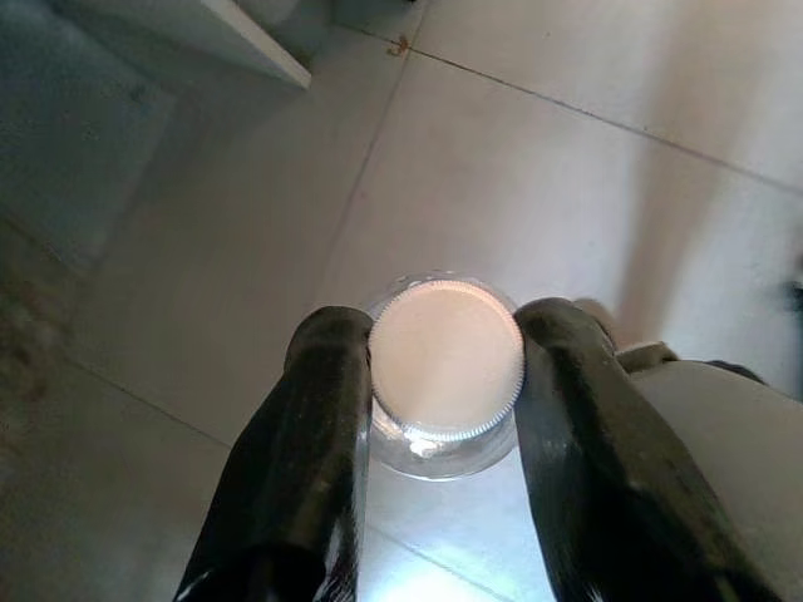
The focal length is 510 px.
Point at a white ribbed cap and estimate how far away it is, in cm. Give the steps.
Pixel: (447, 351)
Opposite edges: (440, 281), (453, 439)
Size in pixels = √((453 − 440)² + (439 − 281)²) = 159 px
Physical size ≈ 2.8 cm
Depth = focal length × physical size ÷ size in pixels = 510 × 2.8 ÷ 159 = 9.0 cm
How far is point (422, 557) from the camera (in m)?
0.678
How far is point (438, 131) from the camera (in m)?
0.609
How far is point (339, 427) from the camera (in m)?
0.064
